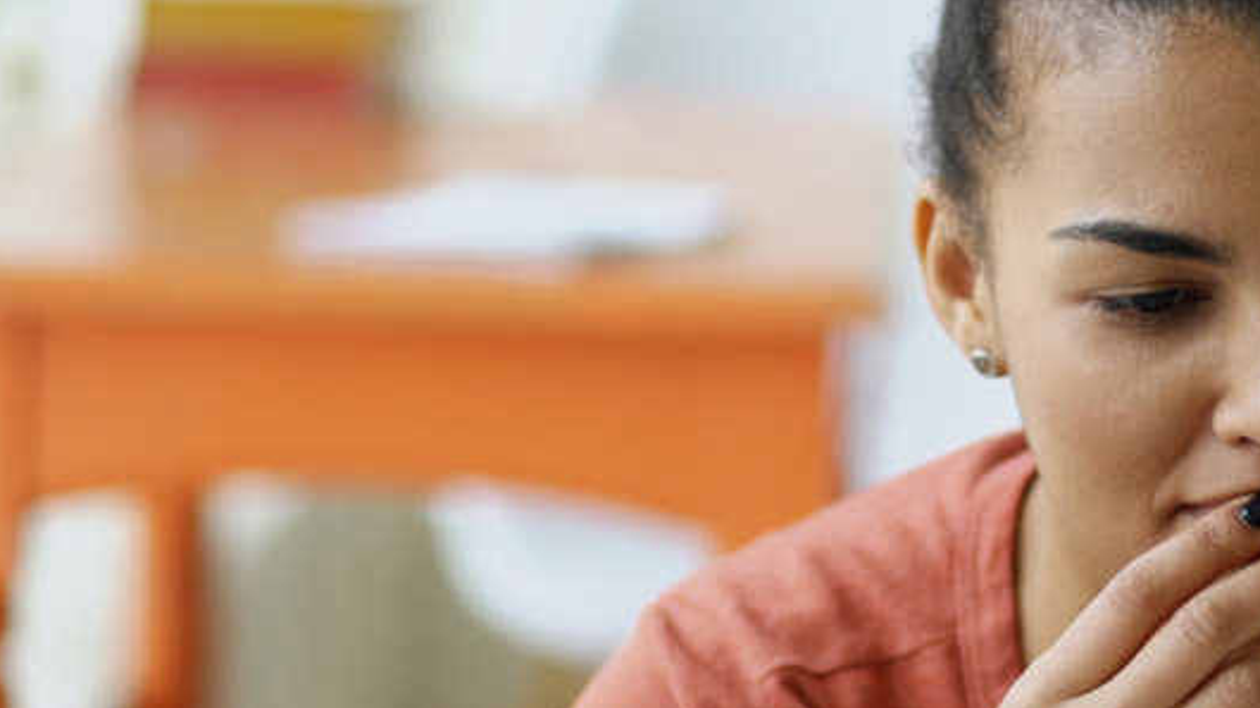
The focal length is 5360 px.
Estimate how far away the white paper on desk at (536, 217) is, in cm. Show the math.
Edges: (286, 220), (735, 217)
Physical span ≈ 19.6 cm
Span in the image = √((735 − 286)² + (220 − 217)²) = 449 px
Depth = focal length × physical span / span in the image = 5360 × 19.6 / 449 = 234.0 cm
